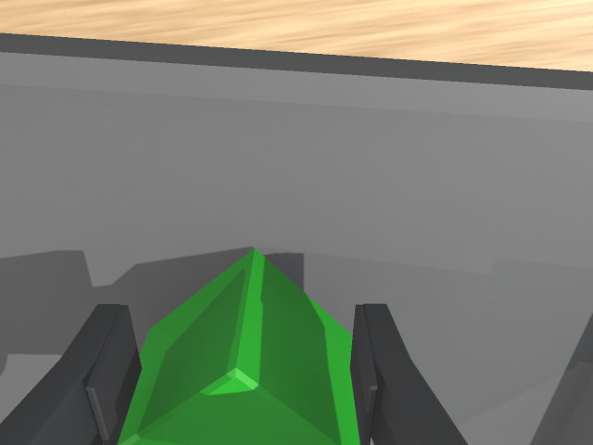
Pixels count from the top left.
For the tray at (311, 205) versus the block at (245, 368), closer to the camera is the block.
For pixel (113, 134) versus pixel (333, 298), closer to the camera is pixel (113, 134).
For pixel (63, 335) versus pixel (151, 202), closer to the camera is pixel (151, 202).
